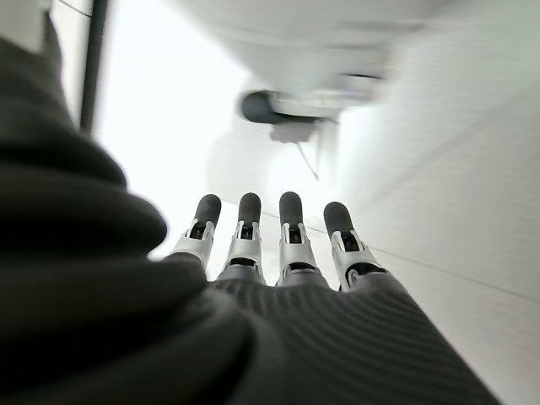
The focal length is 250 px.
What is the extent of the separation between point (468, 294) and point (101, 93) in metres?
0.849

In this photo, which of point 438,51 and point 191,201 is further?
point 191,201

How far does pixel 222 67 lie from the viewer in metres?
0.500

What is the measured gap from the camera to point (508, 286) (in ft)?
1.504

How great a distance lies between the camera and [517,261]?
44.9 centimetres

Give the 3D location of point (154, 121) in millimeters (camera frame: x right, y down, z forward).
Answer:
(-205, -186, 548)

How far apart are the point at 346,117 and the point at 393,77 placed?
0.101 metres

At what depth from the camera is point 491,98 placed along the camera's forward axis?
0.408m

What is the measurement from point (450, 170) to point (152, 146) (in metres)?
0.599

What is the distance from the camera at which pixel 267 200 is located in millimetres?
537

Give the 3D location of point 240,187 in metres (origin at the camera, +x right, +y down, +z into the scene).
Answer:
(-0.016, -0.039, 0.545)

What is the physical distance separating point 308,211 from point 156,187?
1.148 ft

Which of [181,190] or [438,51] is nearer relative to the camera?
[438,51]

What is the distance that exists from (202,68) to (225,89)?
6.4 centimetres

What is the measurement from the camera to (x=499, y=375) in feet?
1.533

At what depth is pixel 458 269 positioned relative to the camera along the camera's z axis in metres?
0.478

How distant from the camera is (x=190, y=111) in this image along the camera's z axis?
0.532 metres

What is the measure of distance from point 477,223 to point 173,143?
2.046 ft

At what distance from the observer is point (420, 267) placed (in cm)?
49.1

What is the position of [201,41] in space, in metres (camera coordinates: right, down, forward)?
(-0.093, -0.327, 0.495)
